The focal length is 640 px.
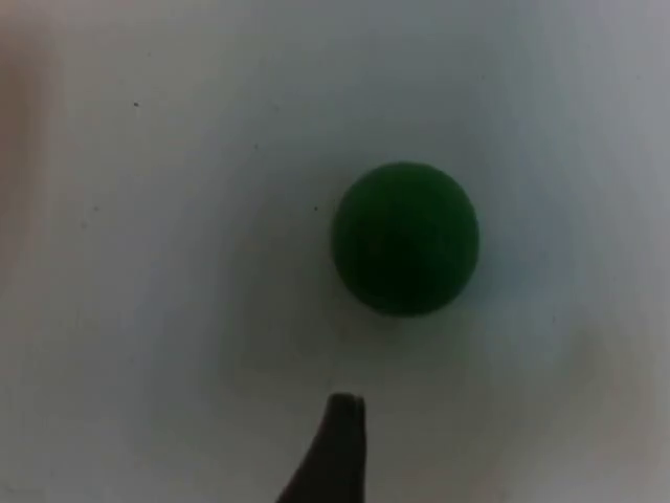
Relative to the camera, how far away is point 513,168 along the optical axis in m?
0.21

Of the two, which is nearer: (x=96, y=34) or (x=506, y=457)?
(x=506, y=457)

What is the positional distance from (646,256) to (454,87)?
3.19 inches

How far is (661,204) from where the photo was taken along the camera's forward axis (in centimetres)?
20.2

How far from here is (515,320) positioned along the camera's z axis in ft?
0.67

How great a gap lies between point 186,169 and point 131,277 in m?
0.04

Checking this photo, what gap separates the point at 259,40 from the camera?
0.727ft

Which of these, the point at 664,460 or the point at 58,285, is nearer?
the point at 664,460

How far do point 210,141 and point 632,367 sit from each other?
154 millimetres

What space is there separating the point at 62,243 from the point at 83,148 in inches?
1.34

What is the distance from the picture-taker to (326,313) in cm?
20.9

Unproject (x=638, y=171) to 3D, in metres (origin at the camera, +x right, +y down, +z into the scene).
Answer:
(0.096, -0.031, 0.203)

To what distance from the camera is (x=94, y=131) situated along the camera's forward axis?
22.5 cm

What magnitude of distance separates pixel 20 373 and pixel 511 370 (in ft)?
0.54

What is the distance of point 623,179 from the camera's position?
20.4 cm

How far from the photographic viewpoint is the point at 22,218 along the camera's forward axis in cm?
22.4

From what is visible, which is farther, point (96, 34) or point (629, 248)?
point (96, 34)

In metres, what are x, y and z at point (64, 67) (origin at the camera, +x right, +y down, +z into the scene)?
(-0.095, -0.072, 0.228)

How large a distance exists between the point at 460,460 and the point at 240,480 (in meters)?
0.07

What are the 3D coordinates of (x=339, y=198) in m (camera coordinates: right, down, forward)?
(0.002, -0.024, 0.213)

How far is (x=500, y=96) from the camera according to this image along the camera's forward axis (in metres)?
0.21
